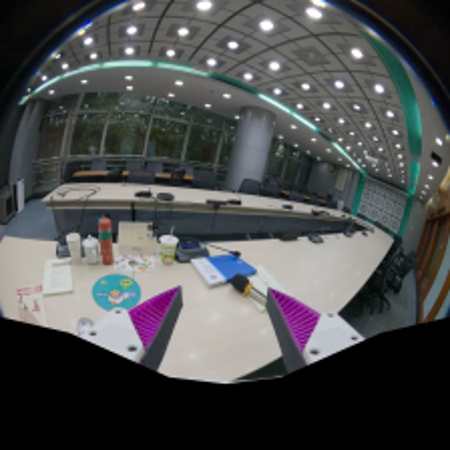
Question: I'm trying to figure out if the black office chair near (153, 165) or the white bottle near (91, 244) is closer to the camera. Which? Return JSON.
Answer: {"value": "white bottle"}

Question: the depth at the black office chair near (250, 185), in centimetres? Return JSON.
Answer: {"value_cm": 411.6}

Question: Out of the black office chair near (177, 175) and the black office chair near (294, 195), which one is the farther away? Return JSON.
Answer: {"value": "black office chair near (294, 195)"}

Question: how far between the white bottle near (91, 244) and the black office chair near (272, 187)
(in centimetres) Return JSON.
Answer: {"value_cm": 485.5}

